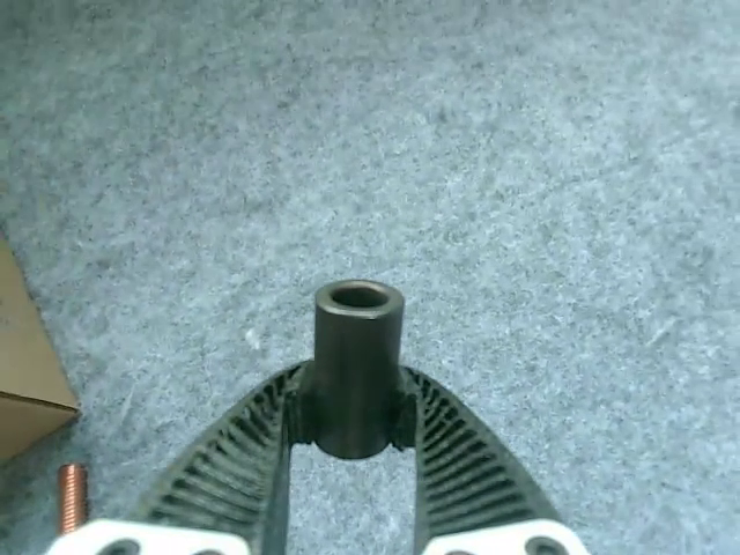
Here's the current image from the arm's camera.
Prompt: The spot at pixel 81,398 is how far from the camera?
[a] 206 millimeters
[b] 585 millimeters
[c] 122 millimeters
[d] 347 millimeters
Response: a

Prompt: How far from the camera would you say the spot at pixel 378,318 is?
[a] 213 millimeters
[b] 103 millimeters
[c] 916 millimeters
[d] 442 millimeters
Response: b

Prompt: Could you estimate how far the spot at pixel 251,460 is from the camera?
[a] 91 millimeters
[b] 55 millimeters
[c] 149 millimeters
Response: a

Prompt: Say whether the spot at pixel 54,428 sits closer to the lens than the spot at pixel 230,435 does.
[a] Yes
[b] No
Response: b

Prompt: The spot at pixel 596,416 and the spot at pixel 230,435: distance?
[a] 83 millimeters
[b] 140 millimeters
Response: b

Prompt: How far back from the lens is the spot at pixel 655,254?
[a] 207 millimeters
[b] 375 millimeters
[c] 114 millimeters
[d] 680 millimeters
Response: a

